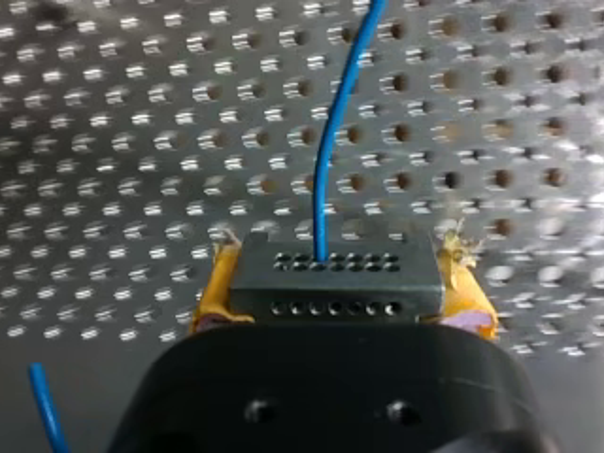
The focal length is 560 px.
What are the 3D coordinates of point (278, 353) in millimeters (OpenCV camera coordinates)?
(-3, 18, 81)

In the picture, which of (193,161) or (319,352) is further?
(193,161)

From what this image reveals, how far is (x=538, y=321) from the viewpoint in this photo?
23.0 centimetres

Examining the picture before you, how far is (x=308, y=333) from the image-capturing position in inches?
3.33

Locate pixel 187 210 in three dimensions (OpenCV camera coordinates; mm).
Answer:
(-51, -7, 257)

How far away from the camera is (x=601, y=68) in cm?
21.0

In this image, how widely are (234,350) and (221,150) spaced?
17.5 centimetres

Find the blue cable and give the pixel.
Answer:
[336, 119]

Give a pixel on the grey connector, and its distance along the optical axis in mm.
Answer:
(333,291), 113 mm

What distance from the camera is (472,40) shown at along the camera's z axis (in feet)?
0.716

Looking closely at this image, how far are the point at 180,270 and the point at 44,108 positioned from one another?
3.72 inches

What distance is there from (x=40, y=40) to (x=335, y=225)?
15.3 cm

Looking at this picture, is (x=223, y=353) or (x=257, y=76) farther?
(x=257, y=76)

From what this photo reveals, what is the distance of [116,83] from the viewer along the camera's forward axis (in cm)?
25.3

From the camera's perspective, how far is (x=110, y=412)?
0.928ft

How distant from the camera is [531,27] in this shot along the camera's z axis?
21.3cm

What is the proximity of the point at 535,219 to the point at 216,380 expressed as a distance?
182 millimetres

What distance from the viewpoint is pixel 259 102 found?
9.48 inches

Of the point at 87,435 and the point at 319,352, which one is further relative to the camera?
the point at 87,435
